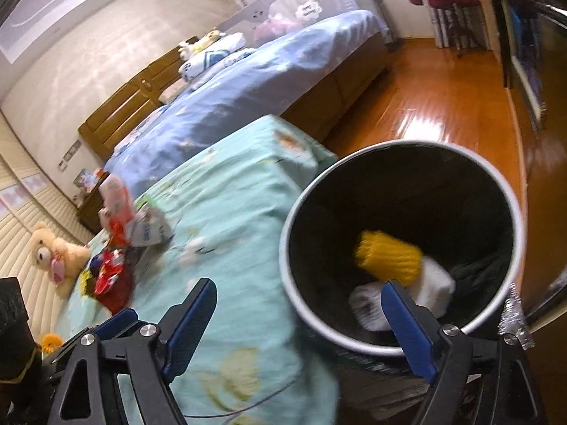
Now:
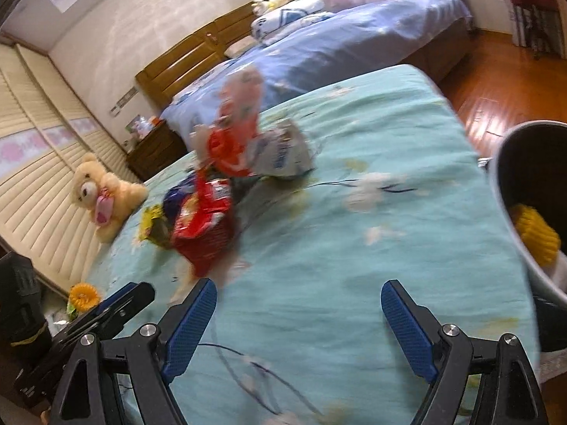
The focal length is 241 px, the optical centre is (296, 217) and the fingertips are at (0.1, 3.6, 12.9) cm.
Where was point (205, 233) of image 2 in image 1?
[109, 290]
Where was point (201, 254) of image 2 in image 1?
[113, 304]
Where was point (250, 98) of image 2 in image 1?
[116, 199]
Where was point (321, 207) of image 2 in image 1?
[168, 267]
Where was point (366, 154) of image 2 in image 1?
[200, 221]
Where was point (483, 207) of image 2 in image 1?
[253, 260]
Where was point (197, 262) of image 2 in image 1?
[113, 309]
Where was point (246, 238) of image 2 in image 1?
[136, 290]
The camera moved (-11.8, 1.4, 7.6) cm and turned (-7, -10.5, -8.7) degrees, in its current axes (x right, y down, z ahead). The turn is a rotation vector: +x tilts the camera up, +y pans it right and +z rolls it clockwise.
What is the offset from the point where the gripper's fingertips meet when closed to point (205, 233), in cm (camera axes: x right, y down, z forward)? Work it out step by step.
Same point in image 1: (109, 290)
Lens distortion: too large to triangulate
Depth by eye ~ 18.9 cm
Right of the camera ~ -7.5 cm
Down from the camera ~ 1.3 cm
From the fingertips = (right, down, depth) - fingertips = (-7.5, 1.3, 18.9) - (0.1, 3.6, 12.9) = (-7.6, -2.3, 6.0) cm
Between the fingers? no
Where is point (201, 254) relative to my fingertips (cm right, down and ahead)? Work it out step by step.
Same point in image 1: (113, 304)
Lens distortion: too large to triangulate
Depth by eye ~ 20.7 cm
Right of the camera ~ -8.8 cm
Down from the camera ~ 3.4 cm
From the fingertips = (right, down, depth) - fingertips = (-8.8, 3.4, 20.7) - (0.1, 3.6, 12.9) = (-8.9, -0.2, 7.8) cm
Between the fingers? no
